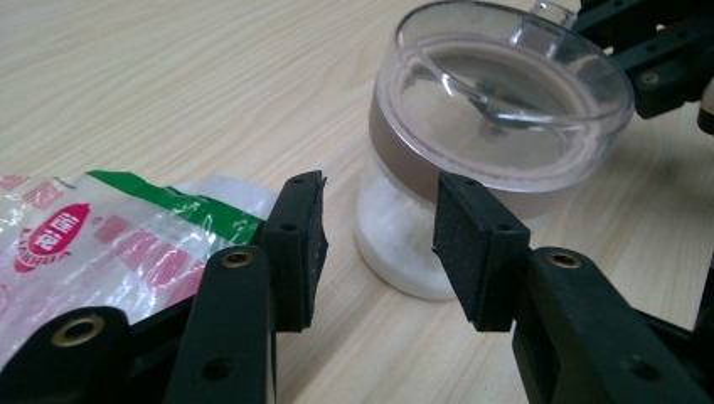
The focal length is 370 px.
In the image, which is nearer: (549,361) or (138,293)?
(549,361)

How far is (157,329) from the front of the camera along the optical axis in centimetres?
6.8

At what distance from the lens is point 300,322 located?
0.274 feet

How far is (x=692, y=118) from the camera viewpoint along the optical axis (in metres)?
0.280

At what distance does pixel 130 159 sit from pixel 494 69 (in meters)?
0.202

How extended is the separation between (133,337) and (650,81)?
7.97 inches

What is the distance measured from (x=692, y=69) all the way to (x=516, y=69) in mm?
87

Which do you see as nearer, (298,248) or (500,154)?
(298,248)

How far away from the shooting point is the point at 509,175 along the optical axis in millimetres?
108

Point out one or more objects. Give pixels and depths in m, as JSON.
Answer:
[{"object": "packet", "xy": [101, 244], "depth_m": 0.129}, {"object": "jar", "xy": [497, 127], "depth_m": 0.105}]

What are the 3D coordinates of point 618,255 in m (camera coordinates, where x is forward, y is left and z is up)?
(0.204, -0.147, -0.030)

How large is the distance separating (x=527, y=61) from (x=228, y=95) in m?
0.197

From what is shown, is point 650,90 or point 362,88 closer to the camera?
point 650,90

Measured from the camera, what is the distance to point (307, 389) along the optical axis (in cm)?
15.4

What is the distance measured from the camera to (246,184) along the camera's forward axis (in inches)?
5.49

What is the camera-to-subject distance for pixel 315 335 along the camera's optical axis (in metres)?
0.166

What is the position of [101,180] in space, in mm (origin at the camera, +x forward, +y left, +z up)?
(149, 105, 9)

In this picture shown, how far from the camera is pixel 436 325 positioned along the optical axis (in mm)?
173
